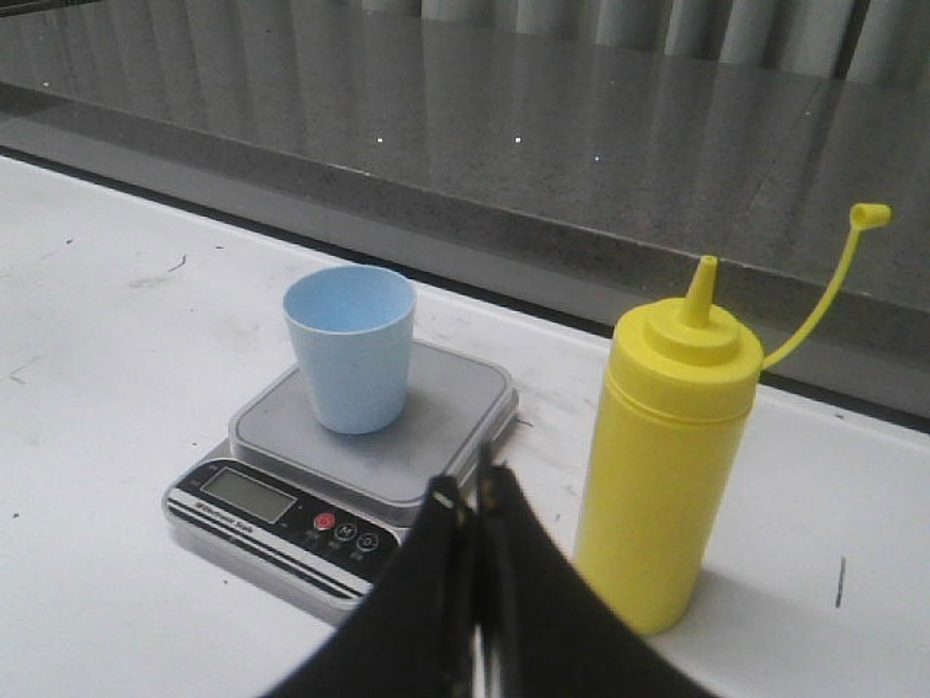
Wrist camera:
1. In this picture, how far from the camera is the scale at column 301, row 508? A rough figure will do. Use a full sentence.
The scale at column 301, row 508 lies at roughly 40 cm from the camera.
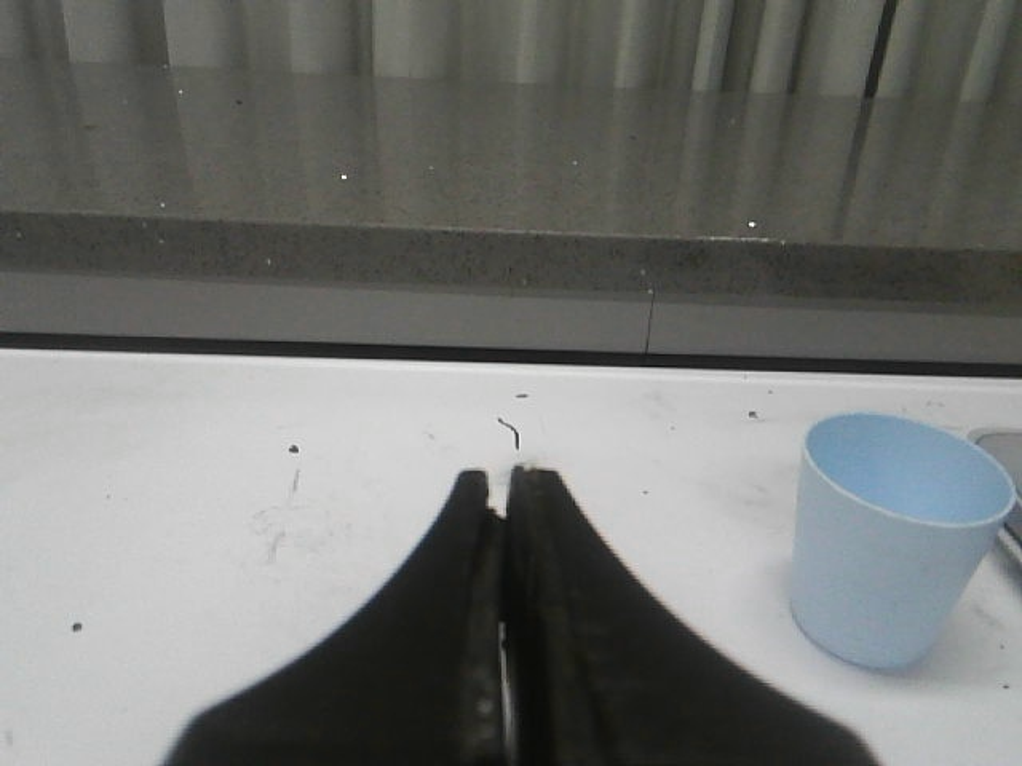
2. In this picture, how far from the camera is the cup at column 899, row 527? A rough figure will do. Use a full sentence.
The cup at column 899, row 527 lies at roughly 29 cm from the camera.
